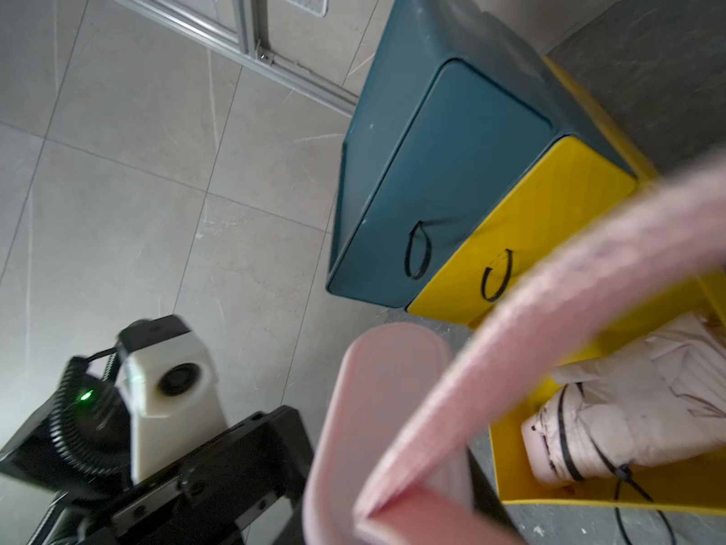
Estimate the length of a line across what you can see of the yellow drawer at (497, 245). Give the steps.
Actual size ≈ 18.2 cm
Endpoints: (415, 314), (604, 158)
Size in pixels = sqrt((604 - 415)^2 + (314 - 158)^2) = 245 px
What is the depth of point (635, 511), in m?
0.216
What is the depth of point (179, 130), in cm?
60.6
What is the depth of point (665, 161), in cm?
25.2
